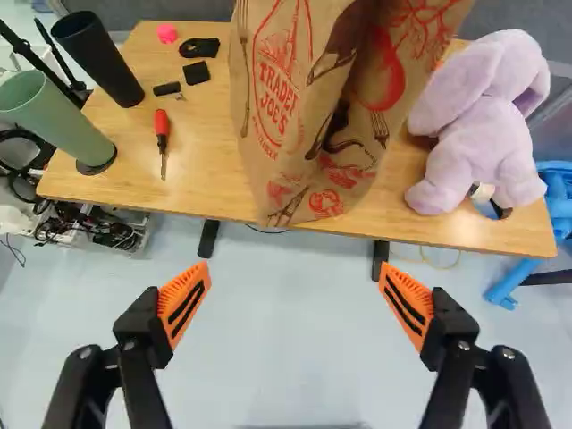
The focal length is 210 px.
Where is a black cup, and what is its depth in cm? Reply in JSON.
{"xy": [74, 24], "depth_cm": 39.3}
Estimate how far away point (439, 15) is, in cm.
10.8
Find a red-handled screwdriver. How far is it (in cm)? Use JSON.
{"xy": [162, 120], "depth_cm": 46.9}
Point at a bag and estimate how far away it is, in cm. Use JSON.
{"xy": [328, 73], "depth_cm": 14.6}
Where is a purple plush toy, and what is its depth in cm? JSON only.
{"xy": [475, 103], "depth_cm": 34.0}
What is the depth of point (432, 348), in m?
0.11
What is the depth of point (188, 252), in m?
1.10
